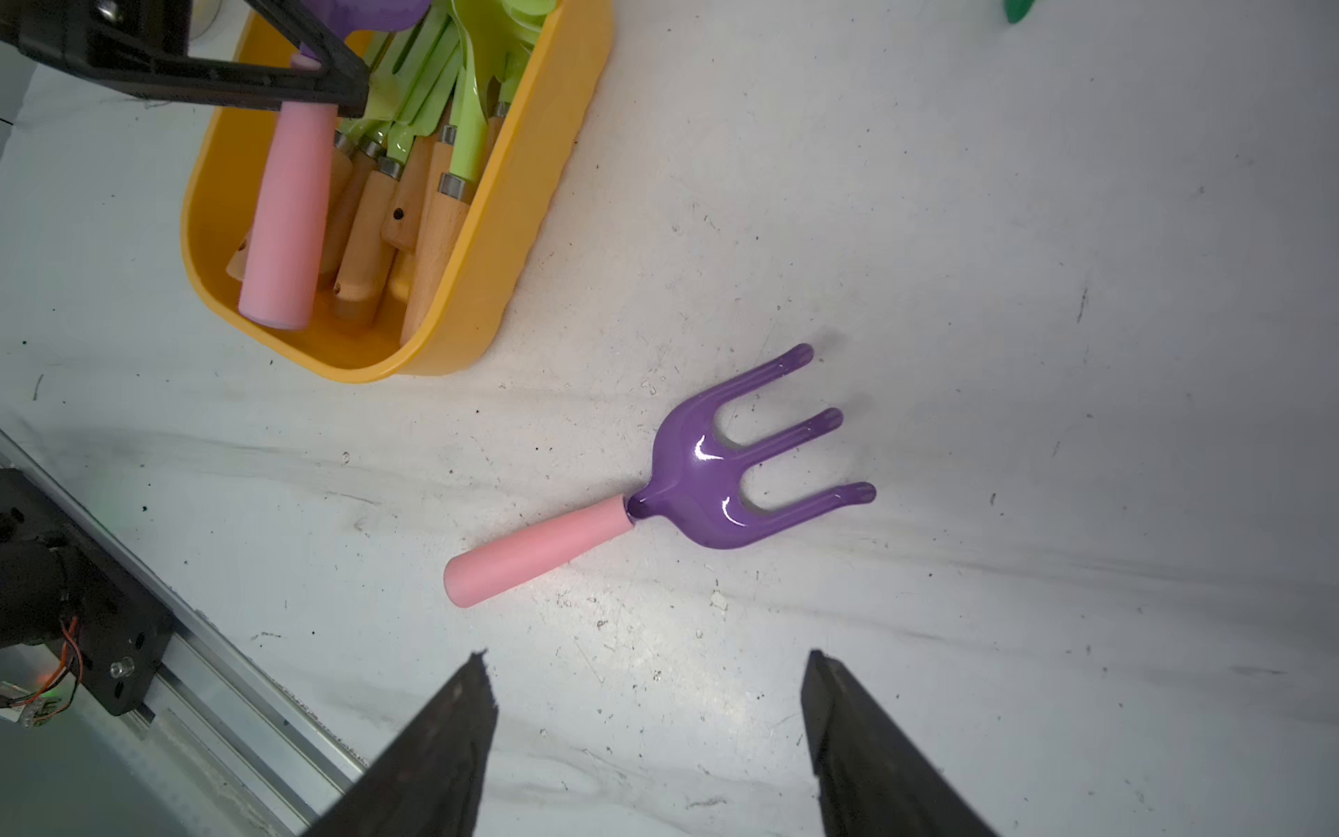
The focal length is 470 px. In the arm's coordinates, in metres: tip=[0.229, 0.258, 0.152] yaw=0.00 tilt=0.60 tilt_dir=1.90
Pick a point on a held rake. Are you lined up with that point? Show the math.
Held rake: pixel (287, 217)
Going straight down, the gripper lands at: (715, 558)
Error right in the image: about -0.172 m
Error up in the image: about 0.140 m
Image right, in the arm's axes = (cos(yaw), sin(yaw)) = (cos(0.00), sin(0.00)) = (1.000, 0.000)
Image up, in the arm's axes = (-sin(yaw), cos(yaw)) = (0.000, 1.000)
Move = error right * image right + error up * image up = -0.172 * (1.000, 0.000) + 0.140 * (0.000, 1.000) = (-0.172, 0.140) m
Goal = tip + move = (0.229, 0.258) + (-0.172, 0.140) = (0.057, 0.398) m
Length of the move = sqrt((-0.172)^2 + 0.140^2) = 0.222 m
Lined up (within 0.02 m)? 0.222 >= 0.02, so no
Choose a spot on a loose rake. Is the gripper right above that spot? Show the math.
Loose rake: pixel (688, 472)
Going straight down, the gripper lands at: (715, 558)
Error right in the image: about -0.011 m
Error up in the image: about 0.040 m
Image right, in the arm's axes = (cos(yaw), sin(yaw)) = (cos(0.00), sin(0.00)) = (1.000, 0.000)
Image up, in the arm's axes = (-sin(yaw), cos(yaw)) = (0.000, 1.000)
Move = error right * image right + error up * image up = -0.011 * (1.000, 0.000) + 0.040 * (0.000, 1.000) = (-0.011, 0.040) m
Goal = tip + move = (0.229, 0.258) + (-0.011, 0.040) = (0.218, 0.298) m
Length of the move = sqrt((-0.011)^2 + 0.040^2) = 0.041 m
Lined up (within 0.02 m)? 0.041 >= 0.02, so no
